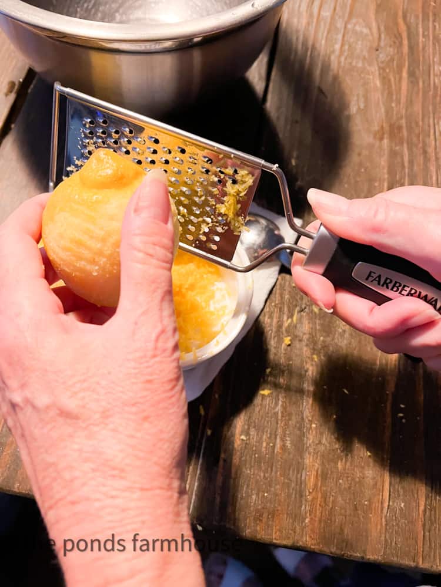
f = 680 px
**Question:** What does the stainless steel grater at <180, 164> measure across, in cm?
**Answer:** Roughly 6.0 cm

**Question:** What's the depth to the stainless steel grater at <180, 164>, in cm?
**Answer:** Roughly 35.8 cm

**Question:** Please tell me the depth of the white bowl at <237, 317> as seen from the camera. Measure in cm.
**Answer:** Roughly 38.9 cm

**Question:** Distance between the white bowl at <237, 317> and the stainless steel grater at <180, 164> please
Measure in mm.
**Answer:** Roughly 93 mm

